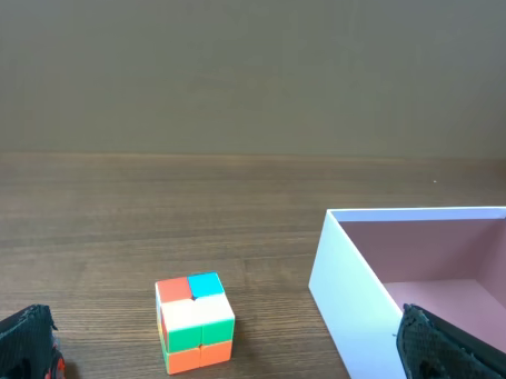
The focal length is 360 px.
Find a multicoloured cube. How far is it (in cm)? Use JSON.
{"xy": [195, 321], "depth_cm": 25.1}
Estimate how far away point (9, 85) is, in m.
0.541
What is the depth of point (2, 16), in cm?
49.3
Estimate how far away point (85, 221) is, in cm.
42.9
